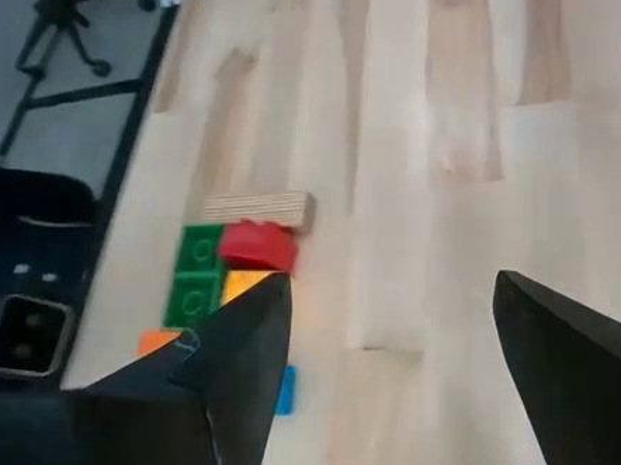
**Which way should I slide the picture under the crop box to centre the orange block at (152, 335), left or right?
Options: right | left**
right

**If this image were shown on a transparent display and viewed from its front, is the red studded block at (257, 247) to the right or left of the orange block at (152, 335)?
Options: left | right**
right

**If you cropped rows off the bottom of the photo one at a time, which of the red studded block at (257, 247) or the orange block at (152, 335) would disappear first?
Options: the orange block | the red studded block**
the orange block

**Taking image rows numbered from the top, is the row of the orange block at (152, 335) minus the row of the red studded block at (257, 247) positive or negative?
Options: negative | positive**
positive

